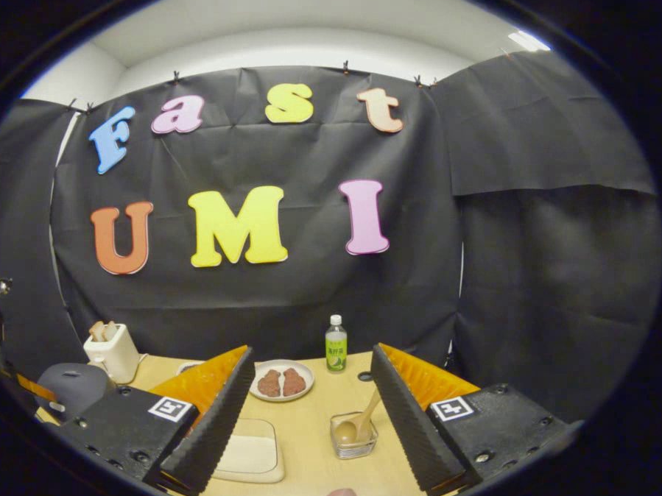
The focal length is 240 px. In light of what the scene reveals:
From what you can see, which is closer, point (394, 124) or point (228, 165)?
point (228, 165)

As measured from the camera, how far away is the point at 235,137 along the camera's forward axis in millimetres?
803

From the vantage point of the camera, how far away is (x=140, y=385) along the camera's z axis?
0.428m

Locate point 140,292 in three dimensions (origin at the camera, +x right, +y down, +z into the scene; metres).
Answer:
(-0.742, 0.192, 0.687)

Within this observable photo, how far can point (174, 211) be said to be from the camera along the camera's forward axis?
29.17 inches

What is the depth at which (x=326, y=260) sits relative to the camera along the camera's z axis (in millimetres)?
872

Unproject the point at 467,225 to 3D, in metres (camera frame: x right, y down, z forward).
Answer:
(0.631, -0.122, 0.959)

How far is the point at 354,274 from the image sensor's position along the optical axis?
89.7 cm

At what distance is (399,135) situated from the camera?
3.172 ft

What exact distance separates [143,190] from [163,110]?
0.461m

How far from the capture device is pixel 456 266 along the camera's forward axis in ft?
3.237

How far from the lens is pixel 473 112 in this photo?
801 mm

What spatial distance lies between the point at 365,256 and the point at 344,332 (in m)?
0.372

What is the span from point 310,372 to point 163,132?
1.185 m

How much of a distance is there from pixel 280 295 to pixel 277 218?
1.050ft

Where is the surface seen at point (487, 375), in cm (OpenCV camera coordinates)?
(69.9, 60.7, 71.0)

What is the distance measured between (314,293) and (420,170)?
773mm

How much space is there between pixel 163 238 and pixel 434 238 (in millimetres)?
1104

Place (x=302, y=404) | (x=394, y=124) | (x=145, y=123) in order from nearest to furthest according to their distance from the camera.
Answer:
(x=302, y=404)
(x=145, y=123)
(x=394, y=124)

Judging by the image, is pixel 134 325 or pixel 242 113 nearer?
pixel 134 325

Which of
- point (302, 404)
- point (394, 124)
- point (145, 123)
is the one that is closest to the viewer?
point (302, 404)

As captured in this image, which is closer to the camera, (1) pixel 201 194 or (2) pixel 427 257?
(1) pixel 201 194

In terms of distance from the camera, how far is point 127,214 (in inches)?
26.09
